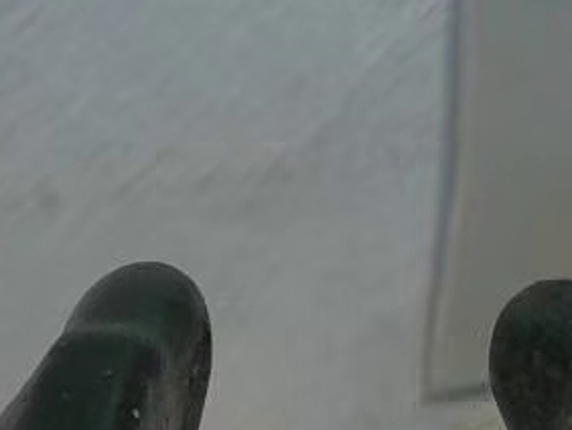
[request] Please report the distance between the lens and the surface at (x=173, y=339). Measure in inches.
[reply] 3 inches.
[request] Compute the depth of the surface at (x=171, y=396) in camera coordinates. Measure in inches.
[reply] 3 inches.
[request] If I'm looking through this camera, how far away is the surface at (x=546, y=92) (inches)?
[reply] 8 inches.
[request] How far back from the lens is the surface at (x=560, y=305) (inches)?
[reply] 4 inches.
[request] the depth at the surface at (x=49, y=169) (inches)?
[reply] 7 inches.
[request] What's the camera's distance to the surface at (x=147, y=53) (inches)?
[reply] 7 inches.
